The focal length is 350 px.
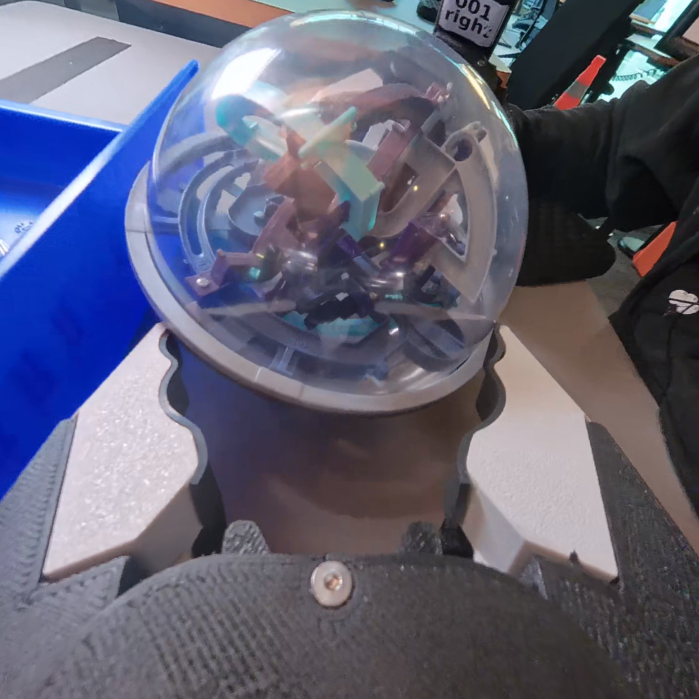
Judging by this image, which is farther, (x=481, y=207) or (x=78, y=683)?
(x=481, y=207)

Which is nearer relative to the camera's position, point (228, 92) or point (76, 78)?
point (228, 92)

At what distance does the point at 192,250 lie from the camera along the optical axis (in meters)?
0.10

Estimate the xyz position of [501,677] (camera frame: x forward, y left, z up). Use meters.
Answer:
(0.043, -0.018, -0.040)

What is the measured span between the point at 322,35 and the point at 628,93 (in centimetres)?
40.9

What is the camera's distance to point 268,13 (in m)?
0.51

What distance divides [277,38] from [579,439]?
142 millimetres

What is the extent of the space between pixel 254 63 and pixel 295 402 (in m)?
0.11

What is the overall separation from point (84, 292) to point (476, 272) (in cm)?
14.4

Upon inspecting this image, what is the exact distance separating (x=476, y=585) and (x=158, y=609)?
0.04 metres

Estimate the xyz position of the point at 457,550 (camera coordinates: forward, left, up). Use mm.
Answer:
(163, -49, -92)

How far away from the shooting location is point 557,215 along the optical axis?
0.38 meters

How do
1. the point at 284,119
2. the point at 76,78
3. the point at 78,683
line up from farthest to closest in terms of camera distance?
the point at 76,78 → the point at 284,119 → the point at 78,683

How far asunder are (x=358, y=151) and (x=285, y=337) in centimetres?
6.0

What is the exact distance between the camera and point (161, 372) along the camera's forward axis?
0.313 ft

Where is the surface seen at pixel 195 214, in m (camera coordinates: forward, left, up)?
(0.105, 0.048, 0.042)

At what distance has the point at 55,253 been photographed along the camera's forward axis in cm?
10.4

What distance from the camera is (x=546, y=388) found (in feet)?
0.32

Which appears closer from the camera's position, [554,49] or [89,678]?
[89,678]

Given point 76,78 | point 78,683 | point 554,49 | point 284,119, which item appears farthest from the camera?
point 554,49

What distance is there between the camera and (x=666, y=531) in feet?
0.21

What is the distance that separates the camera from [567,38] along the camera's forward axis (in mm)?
898

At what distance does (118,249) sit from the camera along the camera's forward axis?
5.93 inches
